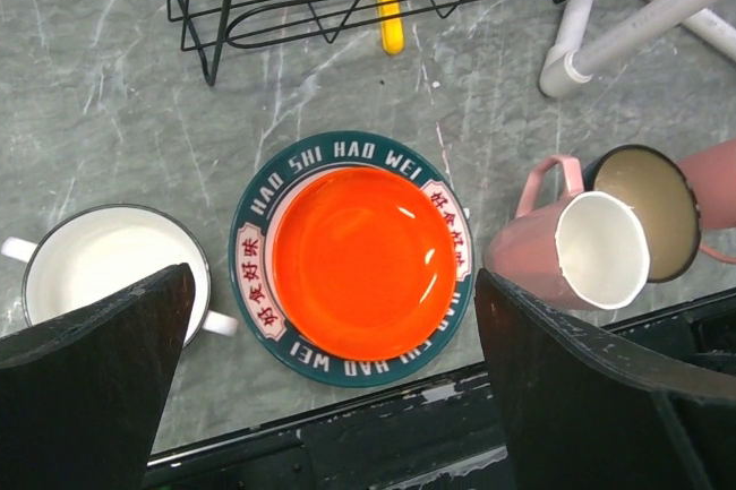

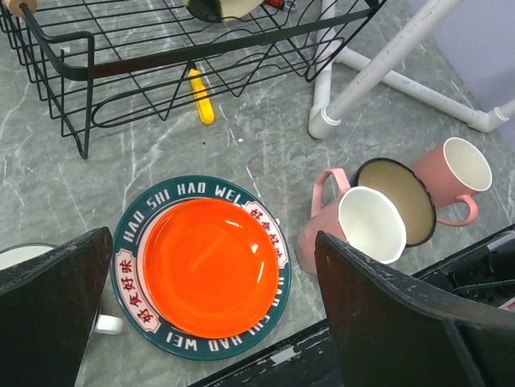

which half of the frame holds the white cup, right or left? left
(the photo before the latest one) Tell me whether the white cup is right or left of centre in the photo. left
